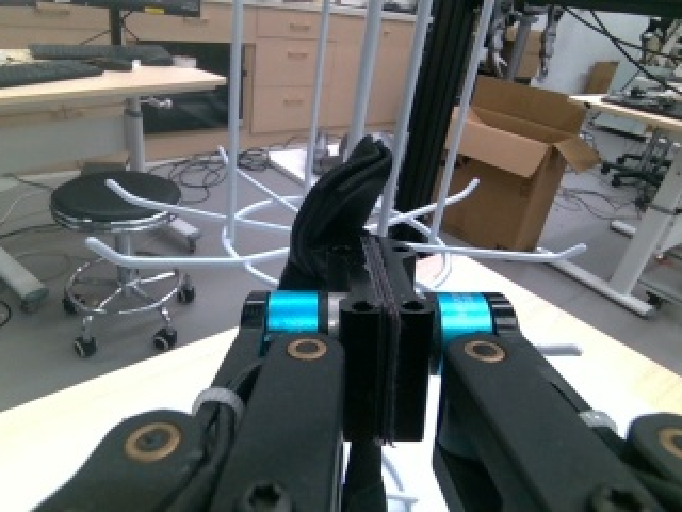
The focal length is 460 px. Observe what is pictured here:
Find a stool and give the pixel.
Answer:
(114, 203)

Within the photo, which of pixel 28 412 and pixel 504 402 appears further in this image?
pixel 28 412

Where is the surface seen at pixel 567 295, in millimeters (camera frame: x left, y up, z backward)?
(-916, -160, -1904)

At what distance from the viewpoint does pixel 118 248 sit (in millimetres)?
1245

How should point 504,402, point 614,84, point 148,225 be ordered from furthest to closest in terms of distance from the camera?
point 614,84
point 148,225
point 504,402

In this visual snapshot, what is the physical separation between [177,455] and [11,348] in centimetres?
147.3

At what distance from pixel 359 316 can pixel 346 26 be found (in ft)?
10.786

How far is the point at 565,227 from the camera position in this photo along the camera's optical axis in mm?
2480

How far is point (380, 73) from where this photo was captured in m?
3.340

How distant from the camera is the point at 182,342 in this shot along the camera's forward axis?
1.337 metres

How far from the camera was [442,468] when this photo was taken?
8.0cm

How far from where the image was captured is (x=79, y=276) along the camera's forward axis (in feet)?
4.945

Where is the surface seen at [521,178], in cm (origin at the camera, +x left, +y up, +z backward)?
(-71.2, 30.8, -186.2)

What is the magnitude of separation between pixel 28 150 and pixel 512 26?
3395 millimetres

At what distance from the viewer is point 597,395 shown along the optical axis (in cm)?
44.3

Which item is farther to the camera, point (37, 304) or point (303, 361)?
point (37, 304)

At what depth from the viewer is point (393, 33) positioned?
128.54 inches

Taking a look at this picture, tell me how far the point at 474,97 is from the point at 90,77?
1.717m
